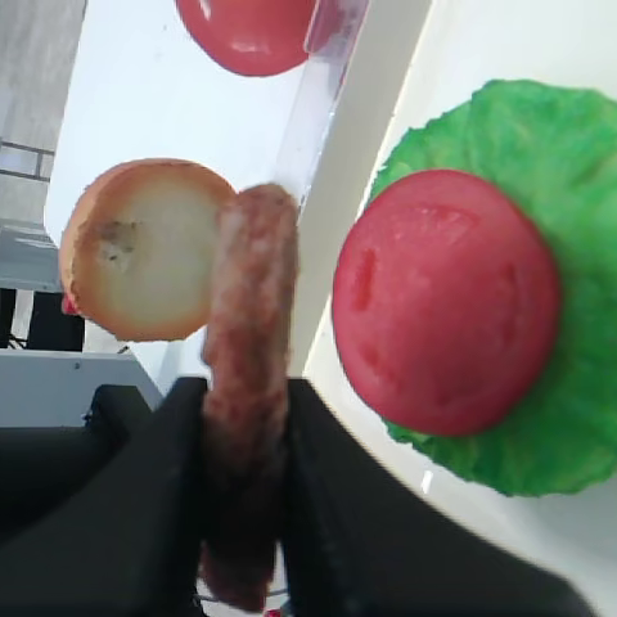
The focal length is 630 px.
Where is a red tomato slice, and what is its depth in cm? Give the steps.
Pixel: (445, 302)
Edges: (358, 394), (526, 217)
Apparent span = sqrt((526 - 358)**2 + (394 - 217)**2) = 244 px
Real span ~ 7.8 cm
Distance = focal length * real span / apparent span = 630 * 7.8 / 244 = 20.1 cm
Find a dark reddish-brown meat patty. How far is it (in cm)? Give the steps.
Pixel: (250, 333)
Edges: (205, 394), (287, 399)
Apparent span = sqrt((287 - 205)**2 + (399 - 394)**2) = 82 px
Real span ~ 1.3 cm
Distance = focal length * real span / apparent span = 630 * 1.3 / 82 = 10.0 cm
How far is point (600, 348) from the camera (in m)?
0.166
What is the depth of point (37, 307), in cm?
192.2
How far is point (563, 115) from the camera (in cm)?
17.7
